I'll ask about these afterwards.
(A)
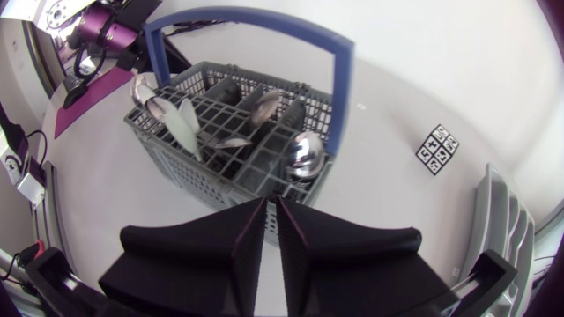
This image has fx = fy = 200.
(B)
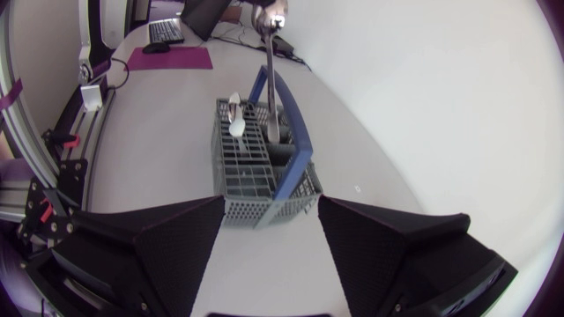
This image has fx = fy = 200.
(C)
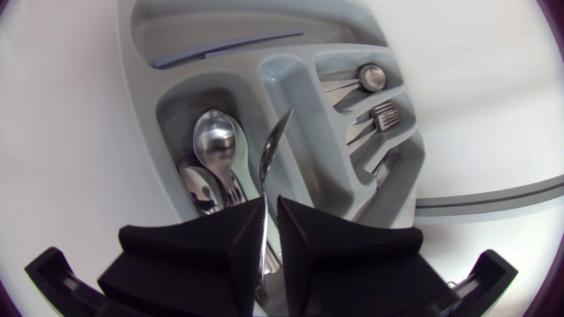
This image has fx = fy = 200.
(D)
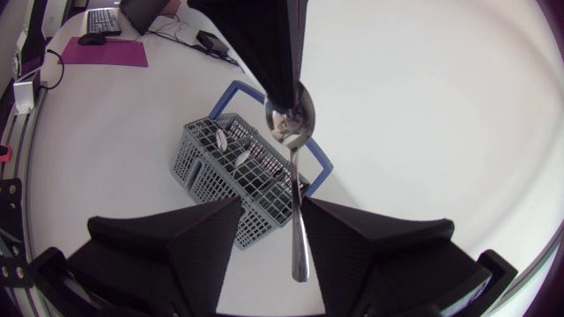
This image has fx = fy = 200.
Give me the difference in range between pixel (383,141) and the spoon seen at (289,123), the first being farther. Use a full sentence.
The additional distance from the camera to pixel (383,141), beyond the spoon seen at (289,123), is 531mm.
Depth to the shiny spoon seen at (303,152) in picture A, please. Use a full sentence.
The range from the camera to the shiny spoon seen at (303,152) in picture A is 147mm.
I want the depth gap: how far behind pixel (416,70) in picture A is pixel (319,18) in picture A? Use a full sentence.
Pixel (319,18) in picture A is more remote from the camera than pixel (416,70) in picture A by 115mm.
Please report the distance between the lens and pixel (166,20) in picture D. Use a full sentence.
Judging by eye, pixel (166,20) in picture D is 1013mm from the camera.
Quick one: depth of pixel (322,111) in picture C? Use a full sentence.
Judging by eye, pixel (322,111) in picture C is 143mm from the camera.
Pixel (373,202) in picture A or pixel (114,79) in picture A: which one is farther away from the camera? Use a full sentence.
Looking at pixel (373,202) in picture A and pixel (114,79) in picture A, the one further back is pixel (114,79) in picture A.
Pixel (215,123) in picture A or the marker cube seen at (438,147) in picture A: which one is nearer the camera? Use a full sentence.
Between pixel (215,123) in picture A and the marker cube seen at (438,147) in picture A, the one that comes first in depth is pixel (215,123) in picture A.
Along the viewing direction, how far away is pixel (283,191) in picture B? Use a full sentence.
The depth at pixel (283,191) in picture B is 244mm.
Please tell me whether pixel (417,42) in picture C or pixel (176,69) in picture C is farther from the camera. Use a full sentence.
Between pixel (417,42) in picture C and pixel (176,69) in picture C, the object deeper in the scene is pixel (417,42) in picture C.
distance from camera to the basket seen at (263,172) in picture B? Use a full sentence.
The camera is separated from the basket seen at (263,172) in picture B by 283mm.
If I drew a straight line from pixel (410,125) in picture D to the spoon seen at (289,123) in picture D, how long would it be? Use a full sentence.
Pixel (410,125) in picture D and the spoon seen at (289,123) in picture D sit about 660mm from each other.
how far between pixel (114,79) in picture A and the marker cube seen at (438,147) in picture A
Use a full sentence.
The straight-line distance between pixel (114,79) in picture A and the marker cube seen at (438,147) in picture A is 898mm.
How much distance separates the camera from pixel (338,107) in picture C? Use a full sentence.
The camera sees pixel (338,107) in picture C at a depth of 214mm.
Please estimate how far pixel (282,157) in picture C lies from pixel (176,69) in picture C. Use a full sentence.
The segment joining pixel (282,157) in picture C and pixel (176,69) in picture C has a length of 81mm.
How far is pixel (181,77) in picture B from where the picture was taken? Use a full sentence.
The depth at pixel (181,77) in picture B is 597mm.
